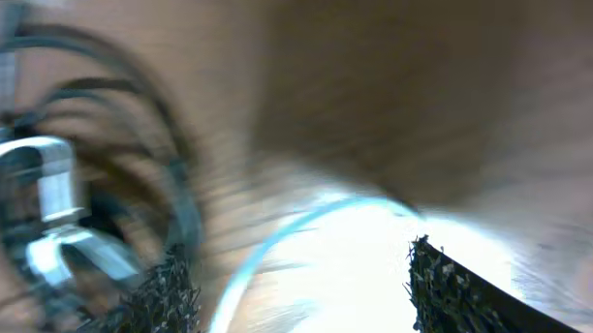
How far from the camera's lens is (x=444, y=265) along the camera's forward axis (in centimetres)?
8.3

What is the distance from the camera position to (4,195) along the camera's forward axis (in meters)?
0.17

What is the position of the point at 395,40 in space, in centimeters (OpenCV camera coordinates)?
(3.3, -4.2, 10.4)

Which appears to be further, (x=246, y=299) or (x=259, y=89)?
(x=246, y=299)

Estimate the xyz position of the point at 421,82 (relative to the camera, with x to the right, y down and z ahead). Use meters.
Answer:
(0.041, -0.028, 0.105)

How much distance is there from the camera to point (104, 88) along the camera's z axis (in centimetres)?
14.0

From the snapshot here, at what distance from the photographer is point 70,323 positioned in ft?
0.62

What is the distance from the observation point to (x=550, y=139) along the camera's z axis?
0.323ft

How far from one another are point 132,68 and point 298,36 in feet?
0.24

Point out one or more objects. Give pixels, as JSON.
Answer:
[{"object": "whitish strand", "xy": [255, 260]}]

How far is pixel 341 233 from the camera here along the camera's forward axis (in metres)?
0.13

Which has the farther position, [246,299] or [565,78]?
[246,299]

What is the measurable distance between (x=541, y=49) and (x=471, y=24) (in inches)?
0.83

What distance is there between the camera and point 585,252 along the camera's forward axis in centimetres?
10.3

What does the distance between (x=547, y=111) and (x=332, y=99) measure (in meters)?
0.07

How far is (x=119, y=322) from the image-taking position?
63mm

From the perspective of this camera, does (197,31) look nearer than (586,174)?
No
